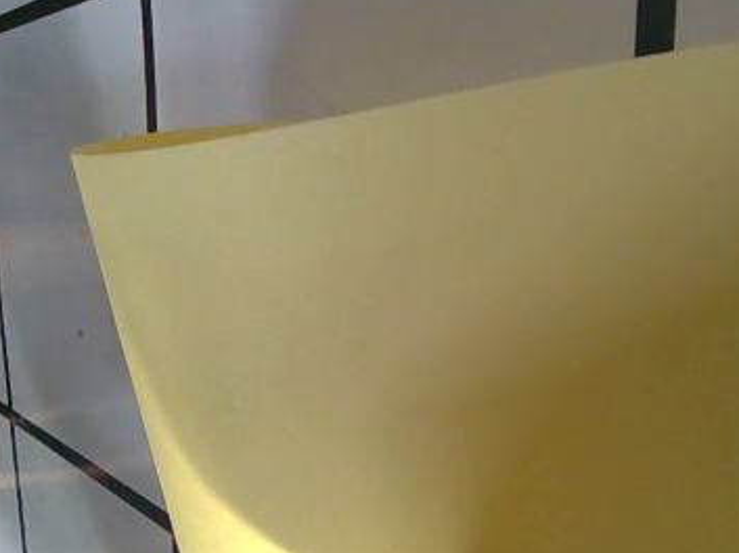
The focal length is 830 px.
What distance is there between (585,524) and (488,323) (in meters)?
0.02

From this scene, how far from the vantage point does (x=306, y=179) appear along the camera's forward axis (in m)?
0.09

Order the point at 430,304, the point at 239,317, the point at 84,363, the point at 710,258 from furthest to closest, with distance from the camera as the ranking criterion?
the point at 84,363, the point at 239,317, the point at 430,304, the point at 710,258

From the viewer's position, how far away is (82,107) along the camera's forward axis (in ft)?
0.56

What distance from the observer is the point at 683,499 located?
0.07m

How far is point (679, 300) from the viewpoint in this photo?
0.07 metres

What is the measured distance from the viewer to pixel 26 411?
225mm

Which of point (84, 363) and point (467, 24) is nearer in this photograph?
point (467, 24)

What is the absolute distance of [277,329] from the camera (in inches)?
4.03

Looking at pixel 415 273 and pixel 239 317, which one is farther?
pixel 239 317

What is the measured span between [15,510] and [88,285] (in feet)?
0.33

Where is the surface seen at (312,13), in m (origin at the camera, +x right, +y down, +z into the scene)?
(-0.007, -0.033, 0.109)

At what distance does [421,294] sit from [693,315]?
0.03m

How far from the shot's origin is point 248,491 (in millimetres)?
116

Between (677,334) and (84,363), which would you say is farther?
(84,363)

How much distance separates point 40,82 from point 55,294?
4.6 centimetres

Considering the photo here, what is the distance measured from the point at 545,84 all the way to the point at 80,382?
5.87 inches

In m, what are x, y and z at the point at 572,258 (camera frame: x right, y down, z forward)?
(0.018, -0.002, 0.071)

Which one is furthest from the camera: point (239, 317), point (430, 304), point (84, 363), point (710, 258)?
point (84, 363)

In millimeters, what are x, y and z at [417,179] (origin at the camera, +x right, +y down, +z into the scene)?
(5, -9, 82)

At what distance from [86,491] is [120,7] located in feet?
0.35

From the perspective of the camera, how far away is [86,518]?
196mm

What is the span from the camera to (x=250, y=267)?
0.10 m
